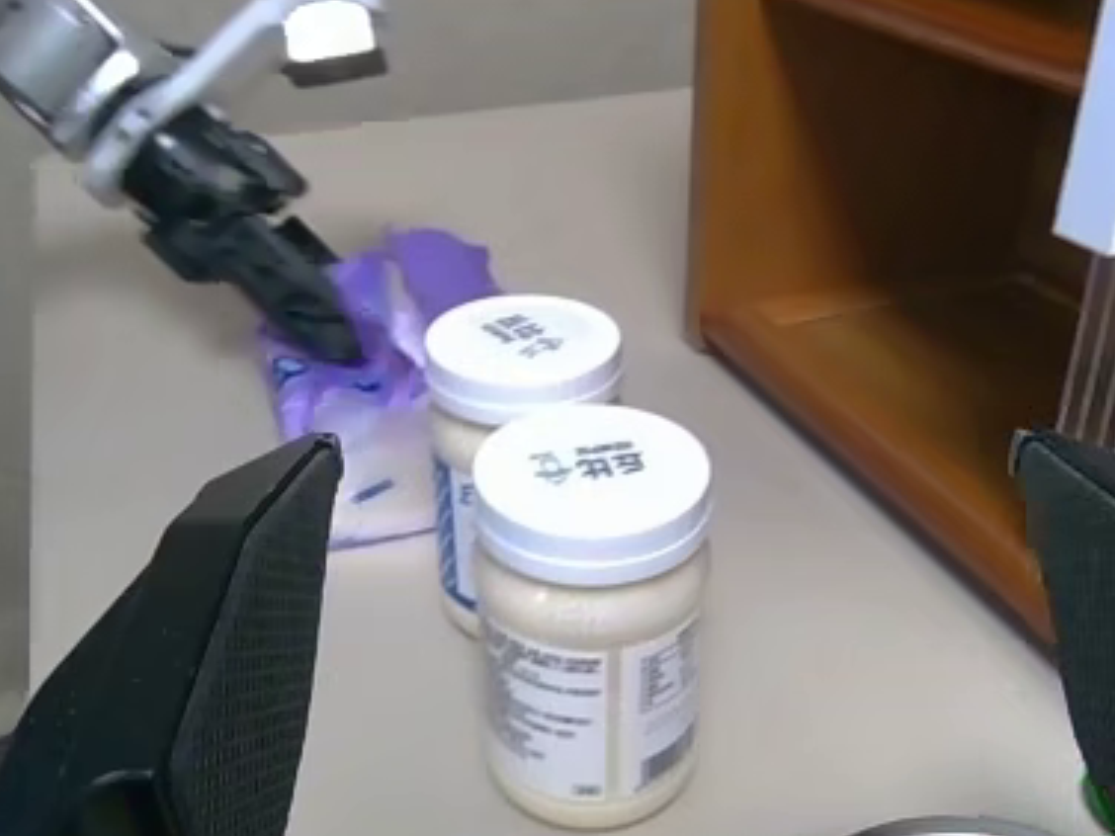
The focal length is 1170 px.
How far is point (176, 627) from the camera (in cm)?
7.7
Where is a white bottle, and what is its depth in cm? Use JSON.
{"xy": [594, 493], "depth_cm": 24.6}
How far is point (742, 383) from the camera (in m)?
0.445
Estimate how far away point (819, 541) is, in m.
0.363
